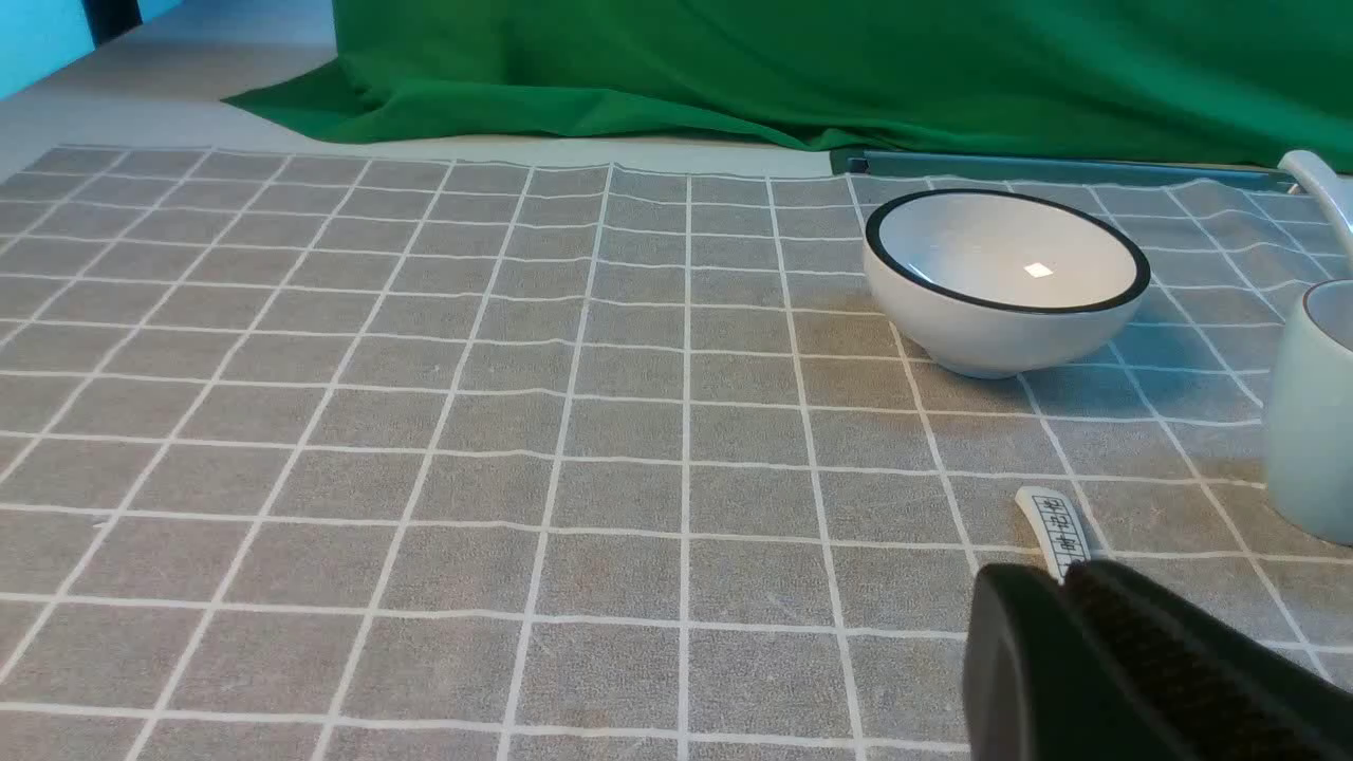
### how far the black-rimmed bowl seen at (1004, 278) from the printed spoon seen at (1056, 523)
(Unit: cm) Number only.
14.8

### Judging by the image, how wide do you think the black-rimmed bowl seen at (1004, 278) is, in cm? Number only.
10.6

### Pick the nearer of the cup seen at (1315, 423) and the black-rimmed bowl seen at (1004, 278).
cup

